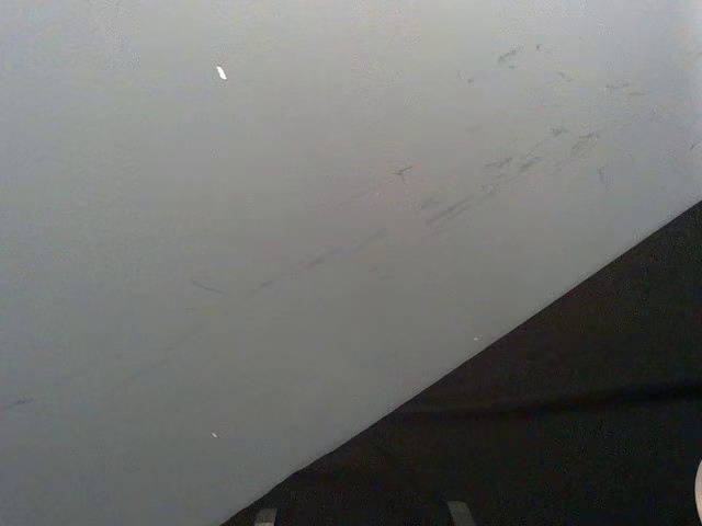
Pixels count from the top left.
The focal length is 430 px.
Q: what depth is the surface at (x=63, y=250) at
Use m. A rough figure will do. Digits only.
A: 0.35
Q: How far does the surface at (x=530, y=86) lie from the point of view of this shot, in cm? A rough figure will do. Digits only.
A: 46
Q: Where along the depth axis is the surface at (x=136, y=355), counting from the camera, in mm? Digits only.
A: 385
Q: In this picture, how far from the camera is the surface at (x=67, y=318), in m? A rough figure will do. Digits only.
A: 0.36
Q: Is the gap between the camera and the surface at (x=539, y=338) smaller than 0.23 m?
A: No
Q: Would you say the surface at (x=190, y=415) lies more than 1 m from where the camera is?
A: No
